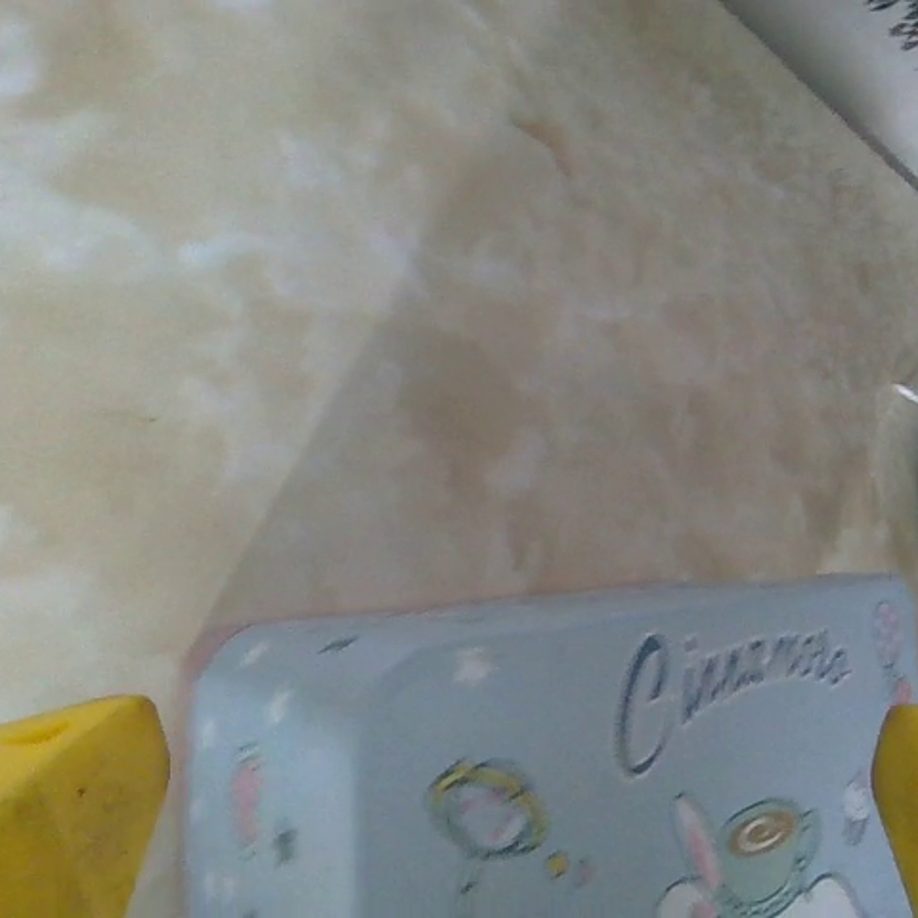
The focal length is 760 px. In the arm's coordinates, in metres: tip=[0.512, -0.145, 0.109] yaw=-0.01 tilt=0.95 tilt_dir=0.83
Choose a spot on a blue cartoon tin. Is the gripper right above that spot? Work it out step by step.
Blue cartoon tin: at (546, 756)
Where the gripper would land: (446, 726)
Error right in the picture ~ 0.019 m
Error up in the picture ~ -0.006 m
Picture right, in the arm's axes = (cos(yaw), sin(yaw)) = (cos(-0.01), sin(-0.01)) = (1.000, -0.010)
Picture up, in the arm's axes = (-sin(yaw), cos(yaw)) = (0.010, 1.000)
Move = error right * picture right + error up * picture up = 0.019 * (1.000, -0.010) + (-0.006) * (0.010, 1.000) = (0.019, -0.006) m
Target = tip + move = (0.512, -0.145) + (0.019, -0.006) = (0.531, -0.151) m
Length of the move = sqrt(0.019**2 + (-0.006)**2) = 0.01992 m
Lined up (within 0.02 m)? 0.01992 < 0.02, so yes
